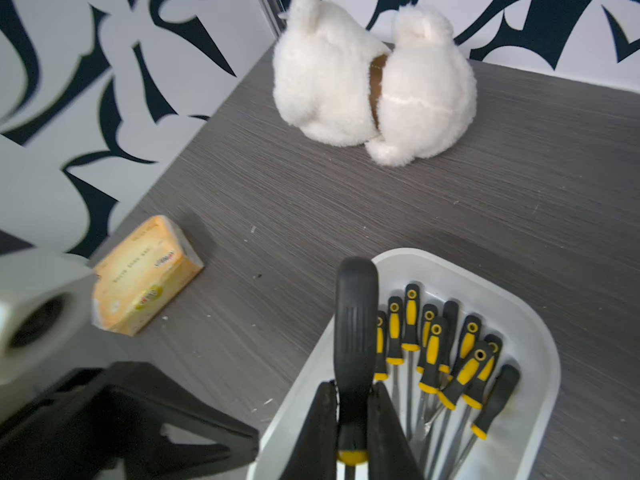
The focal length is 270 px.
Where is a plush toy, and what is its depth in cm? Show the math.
Position in the image: (359, 94)
Opposite edges: (274, 78), (476, 89)
Size in pixels = √((476 - 274)² + (89 - 78)²) = 202 px
Physical size ≈ 21.9 cm
Distance = focal length × physical size / size in pixels = 270 × 21.9 / 202 = 29.3 cm
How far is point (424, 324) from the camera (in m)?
0.262
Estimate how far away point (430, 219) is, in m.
0.322
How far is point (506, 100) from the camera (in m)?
0.363
